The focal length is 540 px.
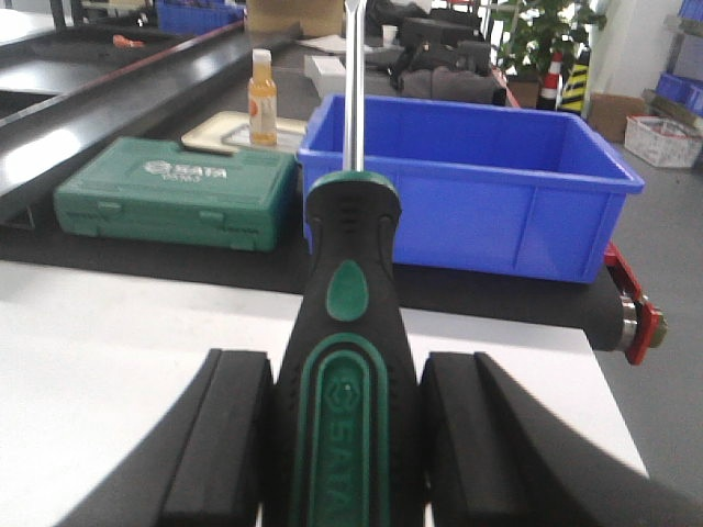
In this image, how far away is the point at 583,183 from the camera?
73.1cm

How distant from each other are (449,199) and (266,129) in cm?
62.3

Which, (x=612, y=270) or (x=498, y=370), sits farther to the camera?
(x=612, y=270)

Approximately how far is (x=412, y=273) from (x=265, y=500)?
751 millimetres

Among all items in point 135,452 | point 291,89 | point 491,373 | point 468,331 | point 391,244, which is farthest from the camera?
point 291,89

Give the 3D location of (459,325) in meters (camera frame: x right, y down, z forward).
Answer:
(0.158, 0.116, 0.784)

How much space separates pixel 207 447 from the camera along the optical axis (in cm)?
8.1

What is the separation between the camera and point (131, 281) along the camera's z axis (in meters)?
0.833

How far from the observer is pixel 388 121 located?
3.462 feet

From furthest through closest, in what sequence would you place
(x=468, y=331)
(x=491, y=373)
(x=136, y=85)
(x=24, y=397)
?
(x=136, y=85) → (x=468, y=331) → (x=24, y=397) → (x=491, y=373)

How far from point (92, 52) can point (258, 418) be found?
109.66 inches

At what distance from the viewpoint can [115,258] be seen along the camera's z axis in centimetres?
85.1

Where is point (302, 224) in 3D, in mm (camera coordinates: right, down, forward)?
(-80, -36, 920)

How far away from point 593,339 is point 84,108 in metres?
1.281

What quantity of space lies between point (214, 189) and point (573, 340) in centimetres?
58.6

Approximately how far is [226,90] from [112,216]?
94.2cm

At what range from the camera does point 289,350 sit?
0.104 m

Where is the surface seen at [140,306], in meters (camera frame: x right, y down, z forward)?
(-0.298, 0.087, 0.777)

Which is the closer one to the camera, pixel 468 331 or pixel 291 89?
pixel 468 331

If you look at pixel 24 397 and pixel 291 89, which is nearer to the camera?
pixel 24 397

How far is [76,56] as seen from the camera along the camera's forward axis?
8.110 feet

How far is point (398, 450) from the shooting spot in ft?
0.311

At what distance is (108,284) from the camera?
0.821 m
